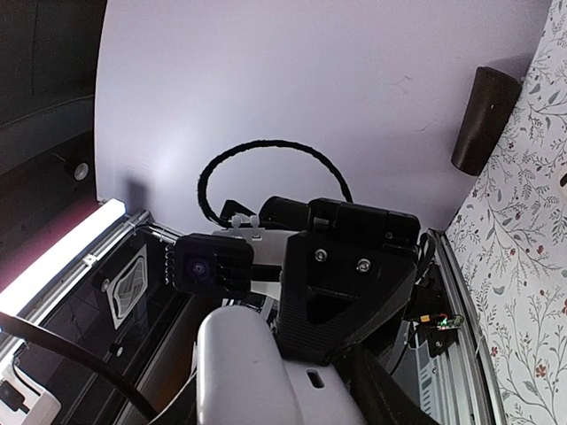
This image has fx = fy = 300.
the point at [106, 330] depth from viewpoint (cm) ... 366.9
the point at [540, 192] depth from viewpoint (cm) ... 32.2
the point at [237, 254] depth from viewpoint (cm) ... 17.2
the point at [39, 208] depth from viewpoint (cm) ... 200.5
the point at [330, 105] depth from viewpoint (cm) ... 59.1
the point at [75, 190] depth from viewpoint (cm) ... 242.6
